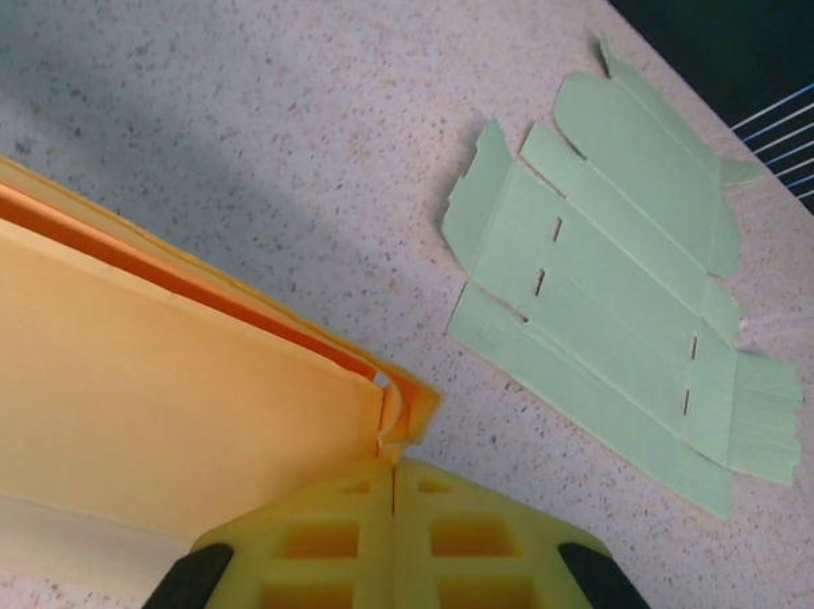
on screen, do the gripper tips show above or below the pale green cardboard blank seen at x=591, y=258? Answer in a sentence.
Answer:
In the image, the gripper tips are below the pale green cardboard blank seen at x=591, y=258.
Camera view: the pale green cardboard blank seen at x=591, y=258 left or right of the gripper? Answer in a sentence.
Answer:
In this image, the pale green cardboard blank seen at x=591, y=258 sits on the gripper's right.
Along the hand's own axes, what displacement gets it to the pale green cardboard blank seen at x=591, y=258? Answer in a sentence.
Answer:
The fingertips will meet the pale green cardboard blank seen at x=591, y=258 after a gripper-frame move of 136 millimetres to the right, 64 millimetres down and 259 millimetres forward.
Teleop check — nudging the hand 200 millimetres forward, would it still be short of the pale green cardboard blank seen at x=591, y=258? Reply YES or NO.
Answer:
YES.
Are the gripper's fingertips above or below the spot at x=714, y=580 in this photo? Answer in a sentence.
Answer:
In the photo, the gripper's fingertips are above the spot at x=714, y=580.
